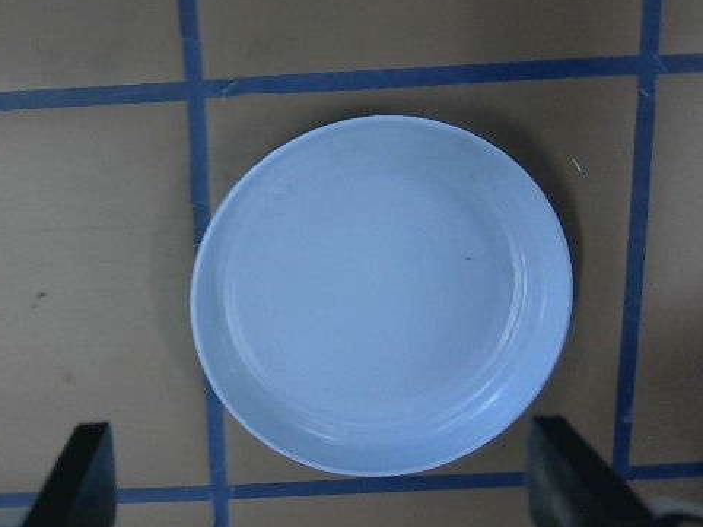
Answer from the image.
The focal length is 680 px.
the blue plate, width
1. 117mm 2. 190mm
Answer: 2.
